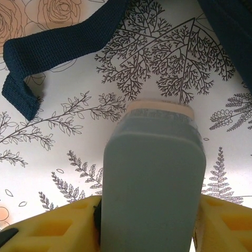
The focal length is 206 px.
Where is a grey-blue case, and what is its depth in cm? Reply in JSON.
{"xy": [154, 178], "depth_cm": 6.5}
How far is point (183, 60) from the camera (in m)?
0.12
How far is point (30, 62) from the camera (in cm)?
10.3
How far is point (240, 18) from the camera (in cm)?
7.9
